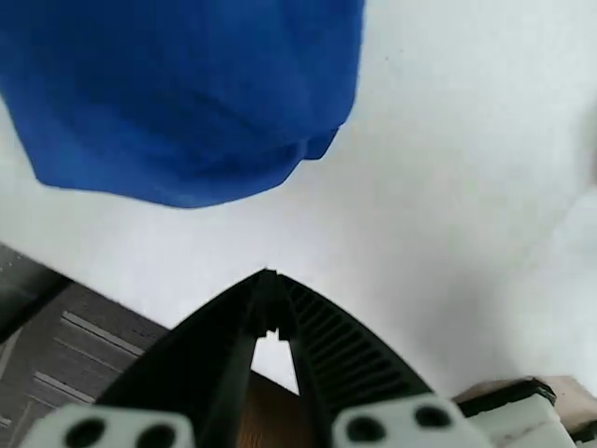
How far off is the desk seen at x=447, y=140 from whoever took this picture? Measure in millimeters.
193 millimeters
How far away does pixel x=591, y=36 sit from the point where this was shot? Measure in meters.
0.17 meters
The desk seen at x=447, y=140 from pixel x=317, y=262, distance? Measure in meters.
0.09 meters
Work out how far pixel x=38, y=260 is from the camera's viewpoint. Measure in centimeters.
22 centimeters
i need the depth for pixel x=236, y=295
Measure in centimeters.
12 centimeters
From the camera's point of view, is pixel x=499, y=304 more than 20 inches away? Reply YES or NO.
NO
